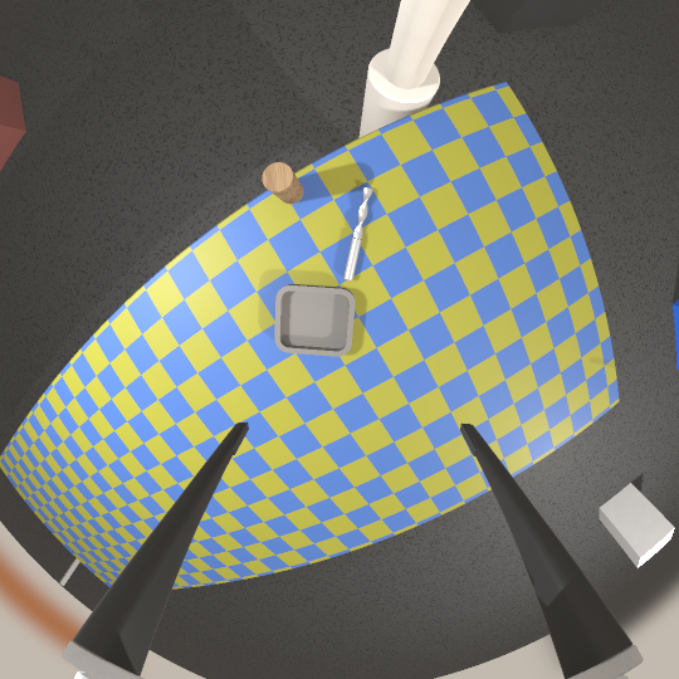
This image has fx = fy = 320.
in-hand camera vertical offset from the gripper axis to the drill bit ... up by 9.4 cm
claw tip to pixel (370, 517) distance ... 43.0 cm
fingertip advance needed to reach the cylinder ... 17.5 cm
